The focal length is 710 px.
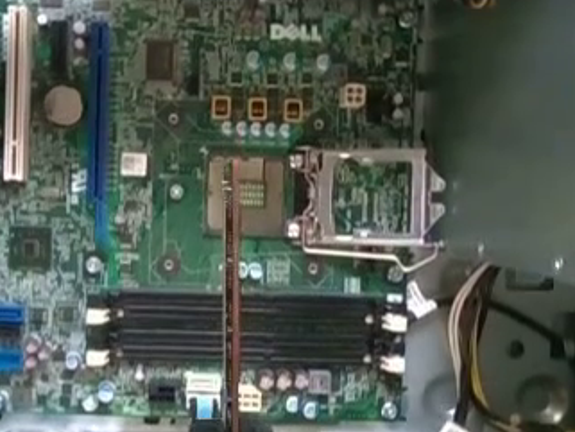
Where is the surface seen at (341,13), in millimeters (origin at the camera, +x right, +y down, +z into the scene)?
(27, -104, 372)

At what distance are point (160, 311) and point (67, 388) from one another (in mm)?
64

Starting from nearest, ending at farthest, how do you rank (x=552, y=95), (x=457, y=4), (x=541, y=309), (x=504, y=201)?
(x=552, y=95) < (x=504, y=201) < (x=457, y=4) < (x=541, y=309)

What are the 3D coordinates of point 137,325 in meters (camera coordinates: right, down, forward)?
(-0.077, 0.056, 0.354)

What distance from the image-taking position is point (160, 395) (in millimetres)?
354

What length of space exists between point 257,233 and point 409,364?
11.1 centimetres

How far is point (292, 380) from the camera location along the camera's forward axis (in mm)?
369

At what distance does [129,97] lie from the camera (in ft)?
1.17

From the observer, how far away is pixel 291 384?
1.210 ft

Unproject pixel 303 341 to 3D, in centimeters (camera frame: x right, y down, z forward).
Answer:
(0.7, 6.4, 36.8)

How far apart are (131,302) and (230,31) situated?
0.482 feet

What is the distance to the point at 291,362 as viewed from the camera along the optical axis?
0.37m

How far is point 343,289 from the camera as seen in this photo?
376 mm

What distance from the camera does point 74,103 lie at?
0.34m

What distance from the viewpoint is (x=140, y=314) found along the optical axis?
35.5 cm

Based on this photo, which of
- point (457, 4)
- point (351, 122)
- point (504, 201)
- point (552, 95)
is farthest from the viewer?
point (351, 122)

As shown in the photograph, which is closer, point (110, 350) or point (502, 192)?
point (502, 192)

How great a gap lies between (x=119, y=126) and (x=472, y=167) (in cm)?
17.1

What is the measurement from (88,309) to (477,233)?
18.3cm

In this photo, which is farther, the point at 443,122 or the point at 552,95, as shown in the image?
the point at 443,122

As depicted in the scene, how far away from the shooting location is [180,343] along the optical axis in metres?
0.36

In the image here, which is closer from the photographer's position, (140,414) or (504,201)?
(504,201)
